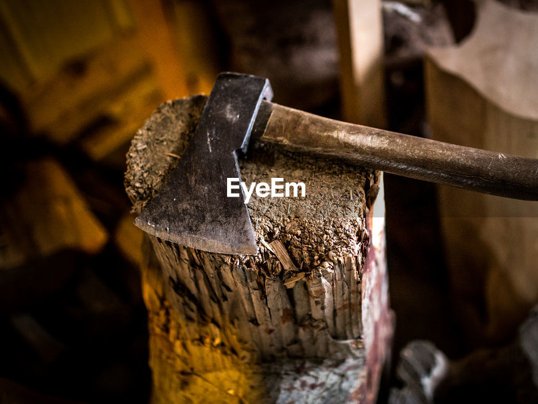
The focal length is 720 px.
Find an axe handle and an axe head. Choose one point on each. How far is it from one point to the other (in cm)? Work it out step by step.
Axe handle: pixel (446, 162), depth: about 64.3 cm
Axe head: pixel (210, 172), depth: about 64.2 cm
Gap in the image plane: about 21.0 cm
Depth gap = 64.3 - 64.2 = 0.1 cm
Total distance = sqrt(gap in the image plane^2 + depth gap^2) = sqrt(21.0^2 + 0.1^2) = 21.0 cm
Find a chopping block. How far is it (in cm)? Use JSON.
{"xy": [264, 307], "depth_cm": 65.9}
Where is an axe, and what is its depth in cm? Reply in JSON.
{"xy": [358, 145], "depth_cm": 64.7}
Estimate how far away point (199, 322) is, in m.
0.71
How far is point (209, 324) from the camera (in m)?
0.70
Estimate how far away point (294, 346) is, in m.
0.71
